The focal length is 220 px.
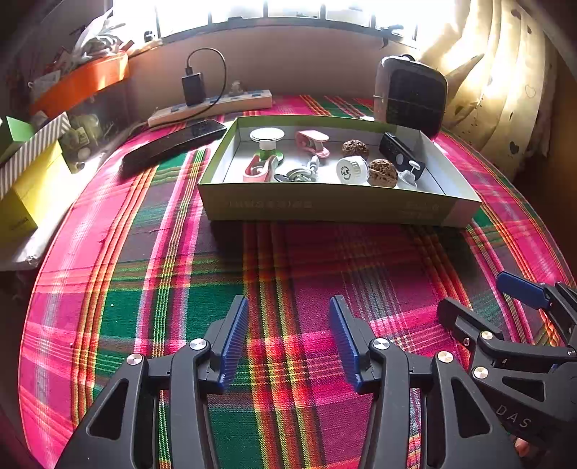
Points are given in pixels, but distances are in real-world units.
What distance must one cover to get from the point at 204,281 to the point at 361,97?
0.598 meters

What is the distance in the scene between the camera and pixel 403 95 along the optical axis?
0.765ft

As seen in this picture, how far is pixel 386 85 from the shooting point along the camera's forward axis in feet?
0.763

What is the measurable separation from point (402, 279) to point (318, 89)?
21.16 inches

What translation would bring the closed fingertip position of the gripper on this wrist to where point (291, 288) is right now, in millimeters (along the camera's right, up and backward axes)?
(2, 8, -4)

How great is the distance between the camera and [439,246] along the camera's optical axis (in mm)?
155

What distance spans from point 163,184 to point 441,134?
1.701 feet

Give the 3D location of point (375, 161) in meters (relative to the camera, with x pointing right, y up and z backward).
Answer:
(0.080, 0.076, -0.183)

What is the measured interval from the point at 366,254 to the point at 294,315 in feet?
0.221

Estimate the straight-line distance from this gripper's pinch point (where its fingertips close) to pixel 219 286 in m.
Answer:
0.044

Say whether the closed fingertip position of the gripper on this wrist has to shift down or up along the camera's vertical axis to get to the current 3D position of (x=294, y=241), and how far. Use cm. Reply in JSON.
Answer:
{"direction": "up", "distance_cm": 3.7}

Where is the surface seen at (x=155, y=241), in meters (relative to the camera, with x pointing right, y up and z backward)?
(-0.108, 0.003, -0.159)

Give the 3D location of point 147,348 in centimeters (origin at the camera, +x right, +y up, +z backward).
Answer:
(-8.6, -6.3, -10.6)

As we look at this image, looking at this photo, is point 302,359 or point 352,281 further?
point 352,281

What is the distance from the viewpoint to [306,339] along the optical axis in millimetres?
114

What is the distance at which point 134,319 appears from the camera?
0.117 metres

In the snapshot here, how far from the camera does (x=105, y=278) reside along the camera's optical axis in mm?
135

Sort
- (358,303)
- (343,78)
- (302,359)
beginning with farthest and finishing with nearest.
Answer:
(343,78) → (358,303) → (302,359)

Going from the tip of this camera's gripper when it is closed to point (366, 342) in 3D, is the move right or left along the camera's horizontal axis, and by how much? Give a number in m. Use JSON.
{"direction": "right", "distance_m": 0.031}

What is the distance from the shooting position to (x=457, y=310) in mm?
100

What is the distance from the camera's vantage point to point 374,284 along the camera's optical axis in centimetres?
13.5

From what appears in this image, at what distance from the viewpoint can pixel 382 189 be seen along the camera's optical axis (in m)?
0.141

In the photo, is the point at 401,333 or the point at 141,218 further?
the point at 141,218

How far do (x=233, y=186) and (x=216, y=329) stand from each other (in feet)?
0.311

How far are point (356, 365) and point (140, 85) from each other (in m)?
0.704

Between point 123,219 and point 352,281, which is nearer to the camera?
point 352,281

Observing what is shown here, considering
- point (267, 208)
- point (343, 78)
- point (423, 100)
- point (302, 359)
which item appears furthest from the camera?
point (343, 78)
